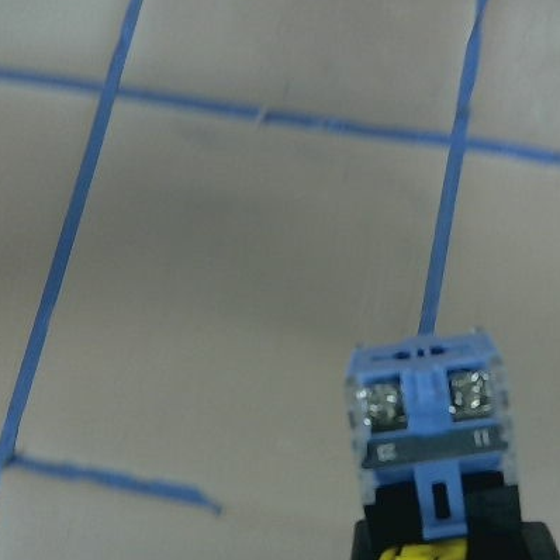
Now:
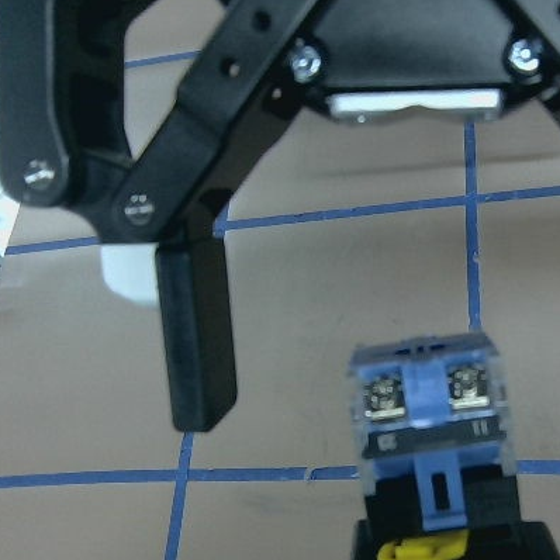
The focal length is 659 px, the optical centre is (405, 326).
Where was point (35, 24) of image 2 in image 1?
moved
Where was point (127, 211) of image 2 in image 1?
moved
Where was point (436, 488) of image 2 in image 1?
moved
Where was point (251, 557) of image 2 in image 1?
[176, 138]
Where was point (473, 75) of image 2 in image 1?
moved
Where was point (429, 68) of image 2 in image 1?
moved
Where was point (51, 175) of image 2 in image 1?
moved
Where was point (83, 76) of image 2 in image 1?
moved
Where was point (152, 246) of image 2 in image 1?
moved
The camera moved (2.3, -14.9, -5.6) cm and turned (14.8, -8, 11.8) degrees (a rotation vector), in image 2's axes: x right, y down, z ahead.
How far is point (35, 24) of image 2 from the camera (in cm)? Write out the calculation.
In image 1: it moved, so can't triangulate
Depth ~ 11.6 cm
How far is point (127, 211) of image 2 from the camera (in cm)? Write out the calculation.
In image 1: it moved, so can't triangulate
Depth ~ 11.5 cm
